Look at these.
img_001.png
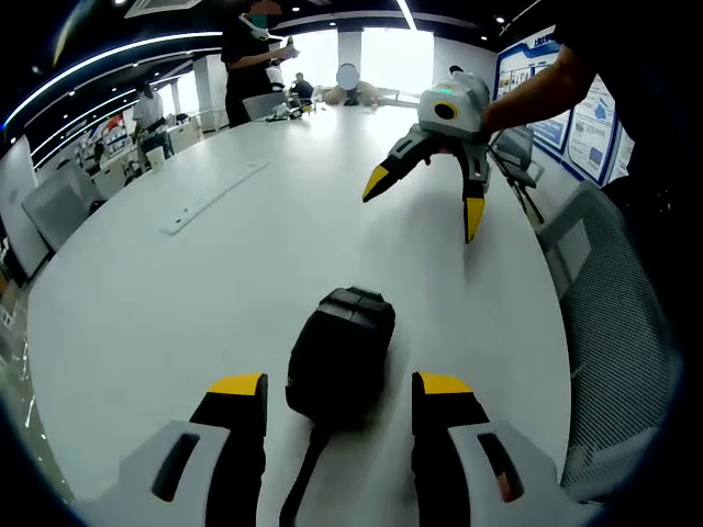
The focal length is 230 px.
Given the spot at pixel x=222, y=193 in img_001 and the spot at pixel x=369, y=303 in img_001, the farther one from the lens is the spot at pixel x=222, y=193 in img_001.
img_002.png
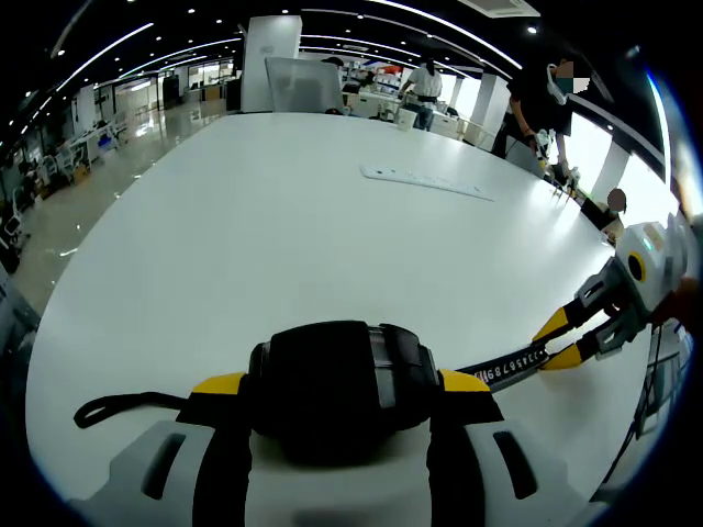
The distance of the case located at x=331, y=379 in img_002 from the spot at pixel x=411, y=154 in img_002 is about 59 centimeters.
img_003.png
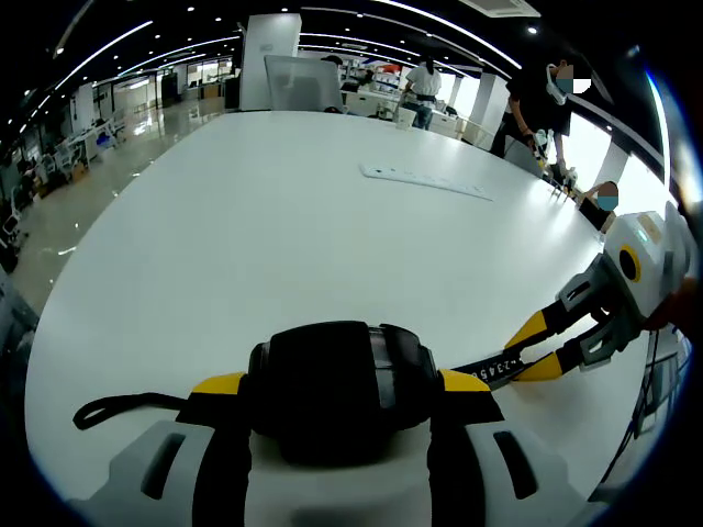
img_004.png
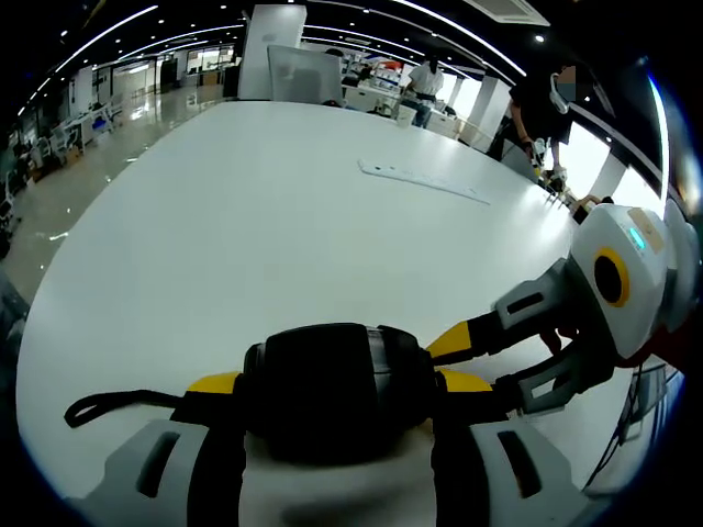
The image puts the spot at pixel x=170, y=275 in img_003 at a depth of 18 centimeters.
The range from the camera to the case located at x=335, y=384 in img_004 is 7 centimeters.
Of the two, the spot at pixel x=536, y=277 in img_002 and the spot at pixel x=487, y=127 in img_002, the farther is the spot at pixel x=487, y=127 in img_002.
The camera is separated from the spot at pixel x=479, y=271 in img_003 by 25 centimeters.
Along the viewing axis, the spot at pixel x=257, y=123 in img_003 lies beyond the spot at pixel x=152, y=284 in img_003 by 40 centimeters.
